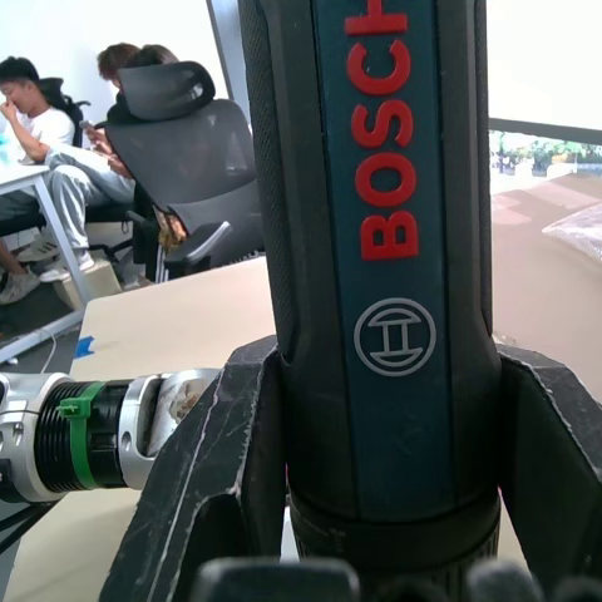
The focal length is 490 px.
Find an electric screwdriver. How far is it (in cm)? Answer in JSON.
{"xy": [366, 88], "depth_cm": 6.2}
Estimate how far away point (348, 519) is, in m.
0.08
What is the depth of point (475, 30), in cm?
6.4
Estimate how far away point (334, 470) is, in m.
0.08
